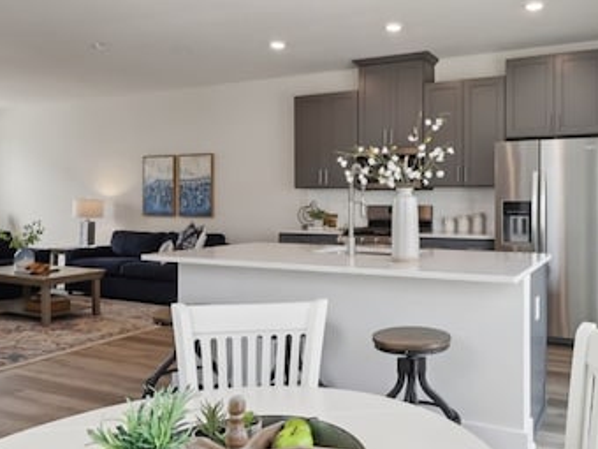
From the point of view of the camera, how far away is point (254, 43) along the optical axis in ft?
17.6

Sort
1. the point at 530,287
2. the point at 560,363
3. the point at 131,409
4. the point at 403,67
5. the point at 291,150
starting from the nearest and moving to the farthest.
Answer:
1. the point at 131,409
2. the point at 530,287
3. the point at 560,363
4. the point at 403,67
5. the point at 291,150

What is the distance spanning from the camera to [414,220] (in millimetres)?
3051

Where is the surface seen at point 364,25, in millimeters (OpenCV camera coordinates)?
(567, -1677, 4645)

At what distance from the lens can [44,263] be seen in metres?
6.65

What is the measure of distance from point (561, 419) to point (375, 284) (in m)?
1.31

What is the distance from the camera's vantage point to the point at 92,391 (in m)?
3.90

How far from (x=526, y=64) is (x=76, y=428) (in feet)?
15.4

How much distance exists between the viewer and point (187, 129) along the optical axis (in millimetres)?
7700

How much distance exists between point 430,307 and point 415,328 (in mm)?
161

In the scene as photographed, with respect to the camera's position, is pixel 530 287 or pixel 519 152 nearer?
pixel 530 287

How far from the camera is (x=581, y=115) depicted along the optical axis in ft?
14.9

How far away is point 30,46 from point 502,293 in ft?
17.0

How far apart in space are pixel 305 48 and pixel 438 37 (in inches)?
52.2

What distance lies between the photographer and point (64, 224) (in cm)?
912

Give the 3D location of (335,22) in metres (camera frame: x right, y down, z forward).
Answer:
(0.31, -1.67, 4.59)

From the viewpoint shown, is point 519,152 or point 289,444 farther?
point 519,152

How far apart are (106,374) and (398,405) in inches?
132

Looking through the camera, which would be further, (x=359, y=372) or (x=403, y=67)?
(x=403, y=67)

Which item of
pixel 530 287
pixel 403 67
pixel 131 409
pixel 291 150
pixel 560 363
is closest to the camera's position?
pixel 131 409

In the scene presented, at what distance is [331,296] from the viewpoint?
3135mm

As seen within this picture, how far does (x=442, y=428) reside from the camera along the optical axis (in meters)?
1.19

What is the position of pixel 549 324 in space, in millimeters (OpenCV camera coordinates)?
(2138, 860, 4527)
